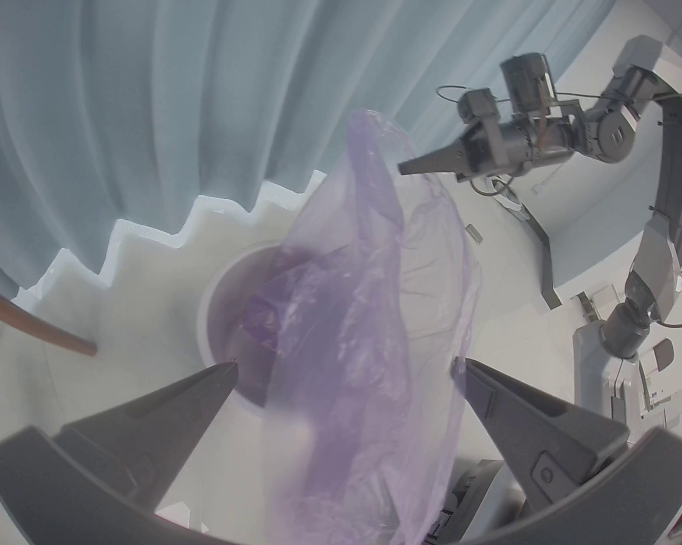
1. For my depth test, please say which of pixel x=165, y=274 and pixel x=248, y=200 is the farther object.
Pixel x=248, y=200
2. From where this photo was taken, how far away is pixel x=209, y=81?
Approximately 275 mm
3. camera to pixel x=365, y=92 distance pls
Approximately 481 mm
